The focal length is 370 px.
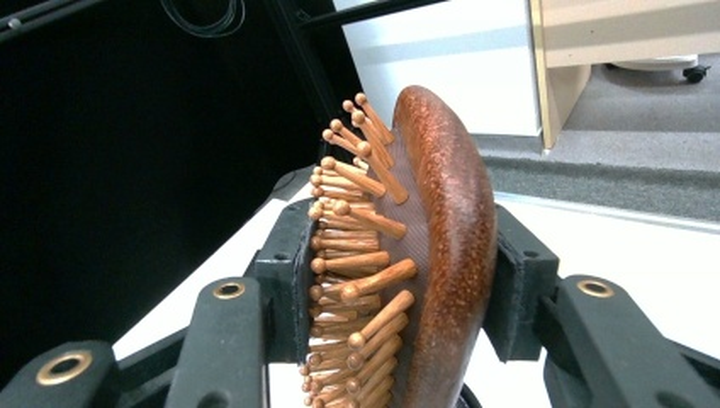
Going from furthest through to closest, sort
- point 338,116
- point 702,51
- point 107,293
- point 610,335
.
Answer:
1. point 338,116
2. point 107,293
3. point 702,51
4. point 610,335

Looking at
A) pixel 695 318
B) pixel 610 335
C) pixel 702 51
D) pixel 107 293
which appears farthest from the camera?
pixel 107 293

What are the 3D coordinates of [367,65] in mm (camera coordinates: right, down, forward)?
(36, -585, 1564)

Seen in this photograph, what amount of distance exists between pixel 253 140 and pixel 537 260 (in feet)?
4.76

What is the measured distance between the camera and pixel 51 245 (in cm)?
101.1

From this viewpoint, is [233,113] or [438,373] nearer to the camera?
[438,373]

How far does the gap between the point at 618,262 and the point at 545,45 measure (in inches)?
42.55

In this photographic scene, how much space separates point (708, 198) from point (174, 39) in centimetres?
163.5

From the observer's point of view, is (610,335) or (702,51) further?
(702,51)

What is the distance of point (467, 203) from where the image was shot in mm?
70

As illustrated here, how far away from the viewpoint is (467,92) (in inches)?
54.62

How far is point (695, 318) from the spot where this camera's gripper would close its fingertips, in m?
0.27

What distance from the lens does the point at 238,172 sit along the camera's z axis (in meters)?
1.41

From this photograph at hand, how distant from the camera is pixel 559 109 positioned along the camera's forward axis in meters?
1.39

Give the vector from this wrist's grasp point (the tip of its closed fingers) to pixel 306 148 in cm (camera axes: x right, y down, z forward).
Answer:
(-23.7, -24.3, 148.9)

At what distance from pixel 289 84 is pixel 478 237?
4.850 ft

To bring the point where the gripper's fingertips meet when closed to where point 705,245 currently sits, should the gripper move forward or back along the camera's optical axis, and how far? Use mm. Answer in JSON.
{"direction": "forward", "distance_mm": 189}

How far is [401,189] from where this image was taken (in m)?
0.09

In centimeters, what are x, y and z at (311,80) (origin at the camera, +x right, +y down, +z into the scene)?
(-17.5, -45.2, 135.9)

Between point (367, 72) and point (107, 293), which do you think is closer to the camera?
point (107, 293)

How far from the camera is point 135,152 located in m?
1.13

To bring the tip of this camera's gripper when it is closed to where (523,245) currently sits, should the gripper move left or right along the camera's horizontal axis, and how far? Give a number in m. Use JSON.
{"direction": "right", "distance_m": 0.027}

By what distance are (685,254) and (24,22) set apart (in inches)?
50.55

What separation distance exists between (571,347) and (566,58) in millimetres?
1344

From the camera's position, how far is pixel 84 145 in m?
1.03

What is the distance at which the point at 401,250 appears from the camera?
84 millimetres

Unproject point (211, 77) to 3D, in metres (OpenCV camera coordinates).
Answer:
(-0.509, -0.434, 1.266)
